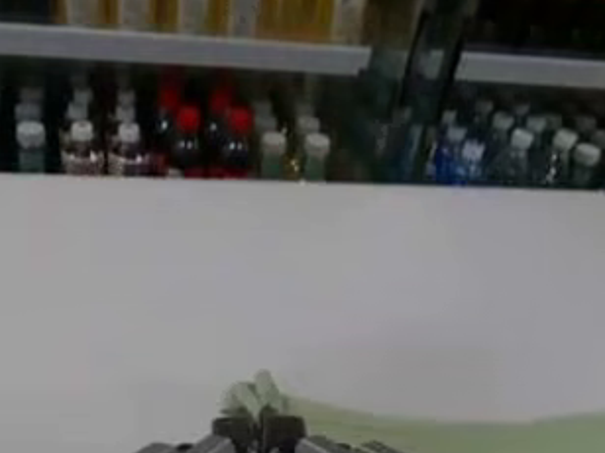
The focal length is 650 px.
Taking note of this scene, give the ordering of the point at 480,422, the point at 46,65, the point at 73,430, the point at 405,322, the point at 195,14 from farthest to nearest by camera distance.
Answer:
the point at 46,65, the point at 195,14, the point at 405,322, the point at 480,422, the point at 73,430

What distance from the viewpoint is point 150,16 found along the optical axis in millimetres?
857

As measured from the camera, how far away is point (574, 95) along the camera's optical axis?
4.388 feet

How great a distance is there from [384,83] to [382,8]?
0.10 metres

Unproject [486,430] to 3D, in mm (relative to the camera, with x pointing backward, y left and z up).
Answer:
(-276, -75, -85)

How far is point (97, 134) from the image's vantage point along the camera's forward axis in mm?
944

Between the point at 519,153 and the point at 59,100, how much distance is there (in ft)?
2.47

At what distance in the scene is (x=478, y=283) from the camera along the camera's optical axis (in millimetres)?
371

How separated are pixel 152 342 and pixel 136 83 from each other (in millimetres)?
837

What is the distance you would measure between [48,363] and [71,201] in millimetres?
131

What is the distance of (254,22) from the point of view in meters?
0.90

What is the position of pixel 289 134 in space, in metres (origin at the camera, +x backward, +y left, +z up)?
(-1.080, 0.024, 0.149)

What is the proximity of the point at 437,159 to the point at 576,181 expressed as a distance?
256mm

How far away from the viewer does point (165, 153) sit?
0.96 m

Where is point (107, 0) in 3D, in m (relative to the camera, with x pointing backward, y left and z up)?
(-0.838, 0.256, 0.294)

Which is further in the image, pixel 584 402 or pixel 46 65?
pixel 46 65

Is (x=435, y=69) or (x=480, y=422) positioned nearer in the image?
(x=480, y=422)

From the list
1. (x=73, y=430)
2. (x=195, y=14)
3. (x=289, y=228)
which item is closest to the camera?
(x=73, y=430)

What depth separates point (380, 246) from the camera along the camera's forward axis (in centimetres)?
38.5

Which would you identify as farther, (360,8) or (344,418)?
(360,8)

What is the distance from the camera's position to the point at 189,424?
247mm

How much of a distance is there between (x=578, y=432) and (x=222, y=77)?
88.3 cm

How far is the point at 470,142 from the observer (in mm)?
1126
